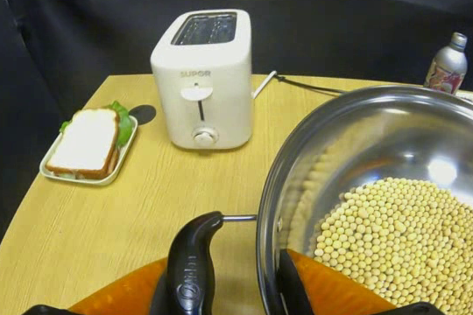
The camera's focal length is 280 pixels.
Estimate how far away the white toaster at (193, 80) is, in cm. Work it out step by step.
True size ~ 11.0 cm
Endpoints: (155, 83), (250, 78)
Apparent size = sqrt((250 - 155)**2 + (83 - 78)**2) = 95 px
Depth = focal length * true size / apparent size = 280 * 11.0 / 95 = 32.4 cm
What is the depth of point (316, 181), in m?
0.187
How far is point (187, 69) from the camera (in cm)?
29.1
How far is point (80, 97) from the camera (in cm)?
66.1
